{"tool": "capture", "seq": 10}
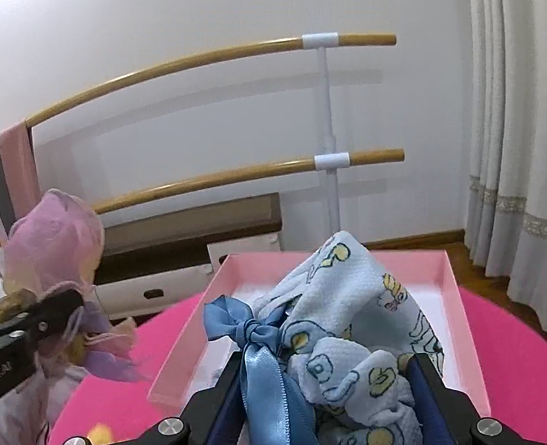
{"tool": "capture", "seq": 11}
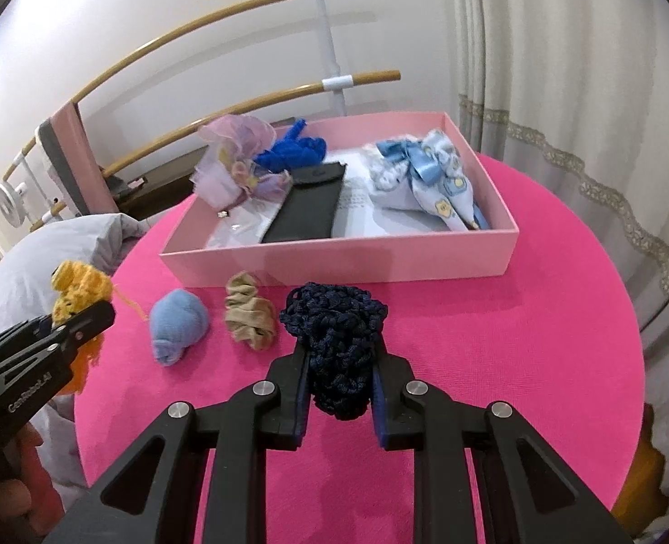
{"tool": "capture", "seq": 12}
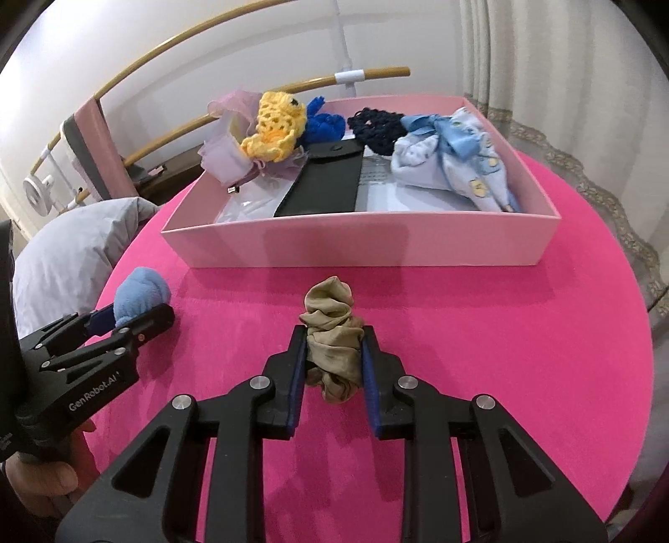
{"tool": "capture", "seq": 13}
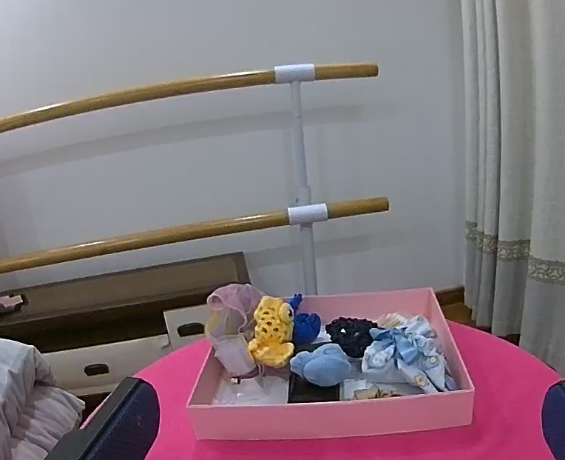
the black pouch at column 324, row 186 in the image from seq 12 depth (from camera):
18.5 cm.
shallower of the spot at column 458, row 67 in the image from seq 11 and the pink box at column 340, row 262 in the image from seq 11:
The pink box at column 340, row 262 in the image from seq 11.
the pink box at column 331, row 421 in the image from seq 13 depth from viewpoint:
41.2 cm.
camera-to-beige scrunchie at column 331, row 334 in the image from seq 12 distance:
10.4 cm.
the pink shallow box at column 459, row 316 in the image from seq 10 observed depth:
29.4 cm.
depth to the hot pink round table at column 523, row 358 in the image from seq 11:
14.8 cm.
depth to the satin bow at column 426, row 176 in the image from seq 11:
18.6 cm.
